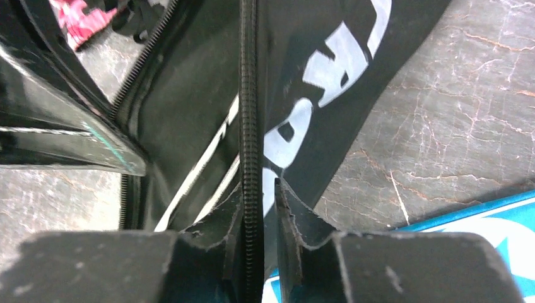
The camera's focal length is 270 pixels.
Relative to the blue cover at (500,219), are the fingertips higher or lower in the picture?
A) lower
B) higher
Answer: B) higher
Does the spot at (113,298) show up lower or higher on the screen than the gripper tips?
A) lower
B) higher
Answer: A) lower
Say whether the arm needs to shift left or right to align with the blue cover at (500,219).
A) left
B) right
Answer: B) right
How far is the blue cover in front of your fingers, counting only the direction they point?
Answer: 0.011 m.
